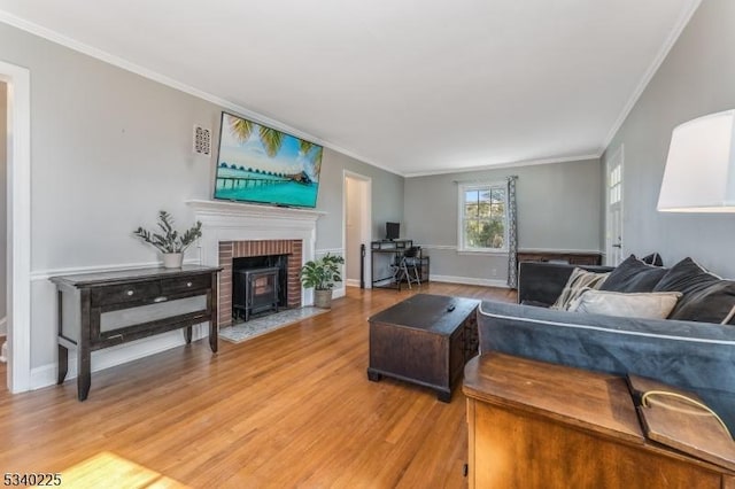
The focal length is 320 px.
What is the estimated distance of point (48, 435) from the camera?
5.61 ft

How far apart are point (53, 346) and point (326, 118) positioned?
325 centimetres

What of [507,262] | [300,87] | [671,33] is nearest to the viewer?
[671,33]

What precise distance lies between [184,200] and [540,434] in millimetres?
3281

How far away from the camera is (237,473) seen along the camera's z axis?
1.47 meters

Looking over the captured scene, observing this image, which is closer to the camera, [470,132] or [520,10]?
[520,10]

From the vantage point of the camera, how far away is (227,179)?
339 centimetres

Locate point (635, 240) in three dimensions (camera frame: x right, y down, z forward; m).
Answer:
(2.65, -0.04, 3.20)

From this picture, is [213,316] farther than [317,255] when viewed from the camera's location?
No

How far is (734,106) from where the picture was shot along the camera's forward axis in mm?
1480

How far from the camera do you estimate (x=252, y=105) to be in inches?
137

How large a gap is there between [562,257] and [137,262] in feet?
20.0

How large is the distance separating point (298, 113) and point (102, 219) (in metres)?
2.17

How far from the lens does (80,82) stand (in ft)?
7.93

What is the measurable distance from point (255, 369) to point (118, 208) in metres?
1.72

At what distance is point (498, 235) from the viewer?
646 cm

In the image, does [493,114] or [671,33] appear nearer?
[671,33]

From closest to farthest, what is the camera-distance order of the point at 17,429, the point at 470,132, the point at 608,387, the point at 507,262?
1. the point at 608,387
2. the point at 17,429
3. the point at 470,132
4. the point at 507,262

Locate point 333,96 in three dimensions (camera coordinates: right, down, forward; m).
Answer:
(-0.34, -1.49, 3.27)

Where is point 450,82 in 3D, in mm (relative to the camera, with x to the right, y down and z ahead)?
(750, -1464, 2916)

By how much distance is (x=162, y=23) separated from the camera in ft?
7.07

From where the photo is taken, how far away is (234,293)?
378cm

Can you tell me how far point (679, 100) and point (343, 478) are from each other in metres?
3.00
